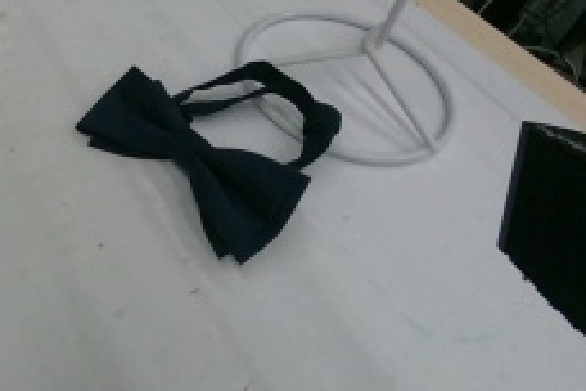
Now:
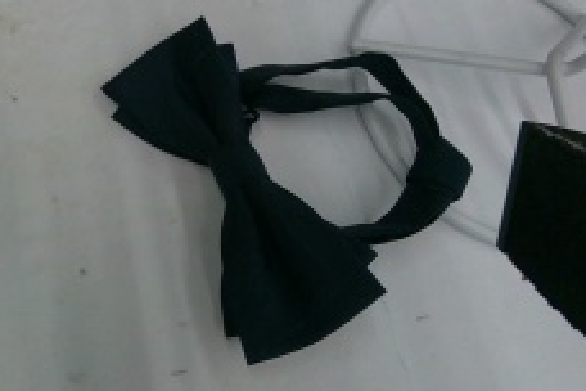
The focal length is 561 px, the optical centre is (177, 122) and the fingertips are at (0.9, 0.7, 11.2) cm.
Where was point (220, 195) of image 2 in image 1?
[182, 173]
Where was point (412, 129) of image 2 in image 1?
[295, 105]
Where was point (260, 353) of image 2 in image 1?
[247, 255]
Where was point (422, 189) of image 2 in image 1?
[314, 131]
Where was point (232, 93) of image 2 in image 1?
[171, 103]
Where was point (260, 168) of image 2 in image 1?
[204, 142]
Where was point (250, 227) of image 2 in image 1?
[211, 177]
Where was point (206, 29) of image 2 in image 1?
[139, 72]
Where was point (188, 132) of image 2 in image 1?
[149, 135]
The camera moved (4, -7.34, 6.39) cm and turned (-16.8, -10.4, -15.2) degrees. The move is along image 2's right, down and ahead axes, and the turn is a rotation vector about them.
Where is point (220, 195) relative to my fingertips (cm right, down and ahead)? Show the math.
In image 1: (182, 173)
Lens distortion: small
Without the rotation = (182, 173) rotated by (16.8, 10.4, 15.2) degrees = (294, 21)
Parallax in y = 21 - 195 = -174 px
Pixels from centre = 21 - 122 = -101 px
Depth = (focal length * move down - pixels from centre * move ahead) / parallax = (561 * (-7.34) - (-101) * 6.39) / (-174) = (-4117.74 - (-645.39)) / (-174) = -3472.35 / (-174) = 20.0 cm
Right of the camera = (x - centre x) * depth / focal length = (220 - 177) * 20.0 / 561 = 1.5 cm
Down from the camera = (y - centre y) * depth / focal length = (195 - 122) * 20.0 / 561 = 2.6 cm
From the fingertips = (right, down, depth) - fingertips = (1.5, 2.6, 20.0) - (0.9, 0.7, 11.2) = (0.6, 1.9, 8.8) cm
Between the fingers? no
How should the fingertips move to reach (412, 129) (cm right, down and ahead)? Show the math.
In image 1: (295, 105)
Lens distortion: small
Without the rotation = (295, 105) rotated by (16.8, 10.4, 15.2) degrees = (438, -20)
Parallax in y = -20 - 129 = -149 px
Pixels from centre = -20 - 122 = -142 px
Depth = (focal length * move down - pixels from centre * move ahead) / parallax = (561 * (-7.34) - (-142) * 6.39) / (-149) = (-4117.74 - (-907.38)) / (-149) = -3210.36 / (-149) = 21.5 cm
Right of the camera = (x - centre x) * depth / focal length = (412 - 177) * 21.5 / 561 = 9.0 cm
Down from the camera = (y - centre y) * depth / focal length = (129 - 122) * 21.5 / 561 = 0.3 cm
From the fingertips = (right, down, depth) - fingertips = (9.0, 0.3, 21.5) - (0.9, 0.7, 11.2) = (8.1, -0.4, 10.3) cm
Between the fingers? no
